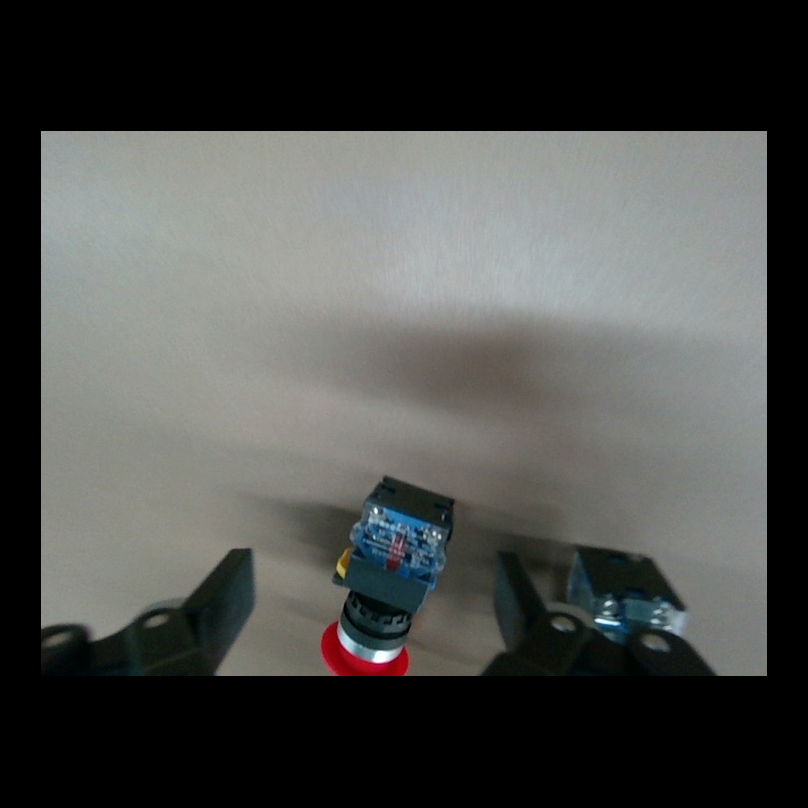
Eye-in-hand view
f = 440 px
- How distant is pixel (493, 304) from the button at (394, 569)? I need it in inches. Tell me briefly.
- The straight-line distance between the button at (394, 569) and pixel (493, 304) is 4.2 inches.
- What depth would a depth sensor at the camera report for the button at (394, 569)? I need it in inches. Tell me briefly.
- Looking through the camera, the button at (394, 569) is about 6.5 inches away.
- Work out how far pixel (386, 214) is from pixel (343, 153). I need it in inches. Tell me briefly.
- Measured in 3D, the distance from pixel (386, 214) to pixel (343, 153) is 1.1 inches.
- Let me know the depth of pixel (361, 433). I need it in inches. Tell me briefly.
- The estimated depth of pixel (361, 433) from the camera is 7.4 inches.
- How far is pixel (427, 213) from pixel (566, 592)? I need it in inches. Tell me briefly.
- distance from pixel (427, 213) to pixel (566, 592) is roughly 6.4 inches
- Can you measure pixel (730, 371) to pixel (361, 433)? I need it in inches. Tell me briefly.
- The distance of pixel (730, 371) from pixel (361, 433) is about 5.6 inches.
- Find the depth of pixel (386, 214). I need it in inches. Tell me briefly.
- Looking through the camera, pixel (386, 214) is about 6.6 inches away.
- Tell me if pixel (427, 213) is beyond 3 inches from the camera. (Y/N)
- Y
